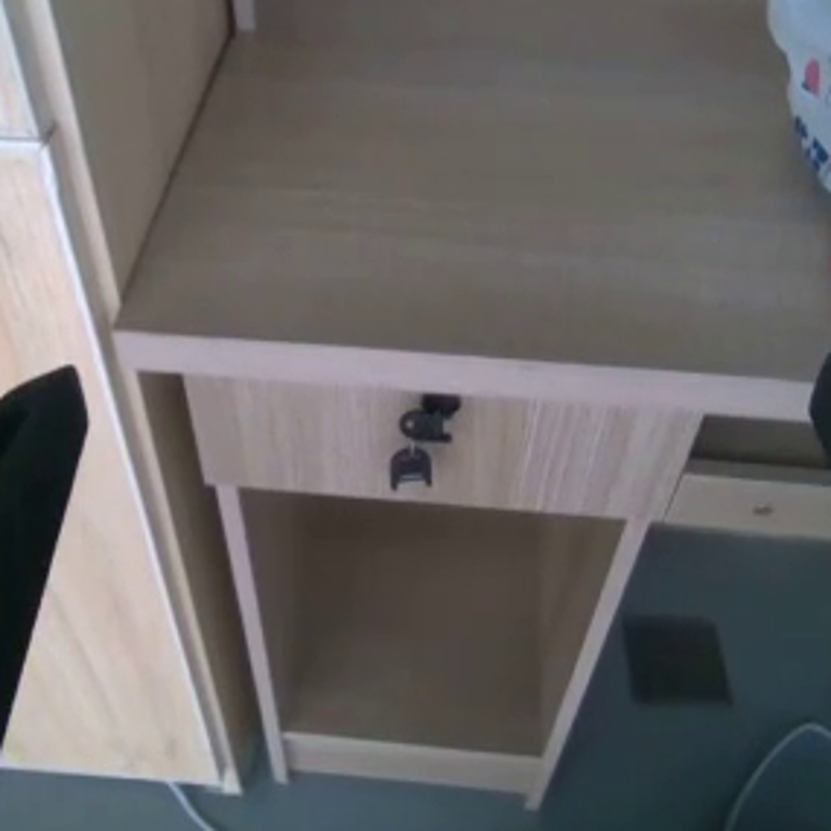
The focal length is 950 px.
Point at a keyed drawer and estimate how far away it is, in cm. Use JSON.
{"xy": [561, 459], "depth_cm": 57.0}
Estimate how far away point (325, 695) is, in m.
1.02
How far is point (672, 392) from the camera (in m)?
0.49
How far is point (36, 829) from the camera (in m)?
1.05
